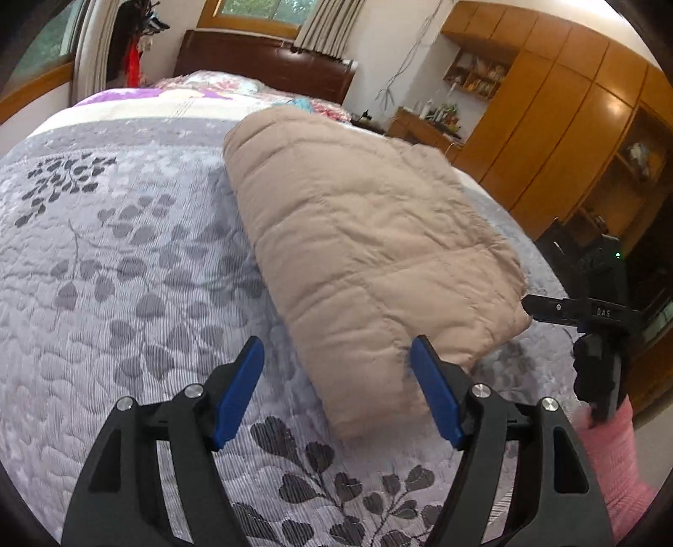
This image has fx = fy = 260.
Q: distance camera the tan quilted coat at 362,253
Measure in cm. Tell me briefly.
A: Approximately 13.5 cm.
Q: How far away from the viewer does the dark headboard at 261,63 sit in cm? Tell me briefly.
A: Around 176.9 cm.
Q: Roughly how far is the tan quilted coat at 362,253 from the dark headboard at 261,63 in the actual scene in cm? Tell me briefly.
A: It comes to 272.9 cm.
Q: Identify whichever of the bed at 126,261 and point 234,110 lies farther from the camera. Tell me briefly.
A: Point 234,110 is farther.
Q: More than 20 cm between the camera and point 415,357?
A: No
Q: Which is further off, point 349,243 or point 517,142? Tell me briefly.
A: Point 517,142.
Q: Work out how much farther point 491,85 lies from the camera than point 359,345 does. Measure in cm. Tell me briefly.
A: My estimate is 169.6 cm.
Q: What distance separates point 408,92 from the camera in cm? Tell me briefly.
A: The depth is 243.3 cm.
